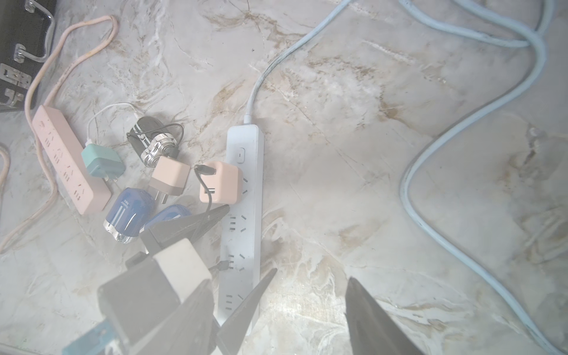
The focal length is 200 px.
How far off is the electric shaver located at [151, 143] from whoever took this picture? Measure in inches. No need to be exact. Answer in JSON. {"answer_in": 11}
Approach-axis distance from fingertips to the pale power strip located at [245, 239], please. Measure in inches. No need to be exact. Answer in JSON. {"answer_in": 5}
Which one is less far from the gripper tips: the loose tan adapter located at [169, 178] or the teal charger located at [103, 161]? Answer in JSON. {"answer": "loose tan adapter"}
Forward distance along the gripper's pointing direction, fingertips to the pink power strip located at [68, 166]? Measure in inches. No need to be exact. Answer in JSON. {"answer_in": 9}
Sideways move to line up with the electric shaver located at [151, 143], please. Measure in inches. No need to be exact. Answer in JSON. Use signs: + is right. {"right_in": -7}
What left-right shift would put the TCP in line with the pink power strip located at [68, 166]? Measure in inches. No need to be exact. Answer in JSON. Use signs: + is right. {"right_in": -14}
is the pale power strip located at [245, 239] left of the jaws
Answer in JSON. {"answer": true}
